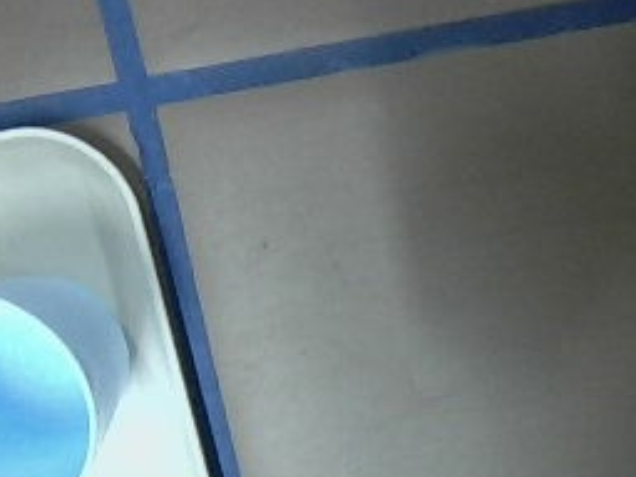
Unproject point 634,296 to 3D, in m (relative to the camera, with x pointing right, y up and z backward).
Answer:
(0.111, -0.020, -0.397)

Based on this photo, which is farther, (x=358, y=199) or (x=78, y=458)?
(x=358, y=199)

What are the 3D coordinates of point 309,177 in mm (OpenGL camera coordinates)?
(-3, 20, -399)

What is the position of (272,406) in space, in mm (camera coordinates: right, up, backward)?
(-16, -60, -411)

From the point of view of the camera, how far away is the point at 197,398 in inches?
16.25

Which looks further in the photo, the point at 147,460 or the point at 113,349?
the point at 147,460

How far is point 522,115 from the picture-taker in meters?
0.39

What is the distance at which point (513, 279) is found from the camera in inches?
15.70

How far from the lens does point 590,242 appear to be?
39.5cm

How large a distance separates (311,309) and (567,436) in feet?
0.34

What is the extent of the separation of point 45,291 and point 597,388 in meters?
0.19

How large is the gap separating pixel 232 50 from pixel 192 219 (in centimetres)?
5.8

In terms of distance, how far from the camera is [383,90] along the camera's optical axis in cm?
39.4

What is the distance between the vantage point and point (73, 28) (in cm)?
39.8

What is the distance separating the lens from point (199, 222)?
0.40m

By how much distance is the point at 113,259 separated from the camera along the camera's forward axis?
40.5 centimetres

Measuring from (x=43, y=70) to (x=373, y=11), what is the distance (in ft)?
0.36

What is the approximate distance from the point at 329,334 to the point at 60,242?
0.317 ft

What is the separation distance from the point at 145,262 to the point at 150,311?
0.02 m

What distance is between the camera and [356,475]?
412 mm
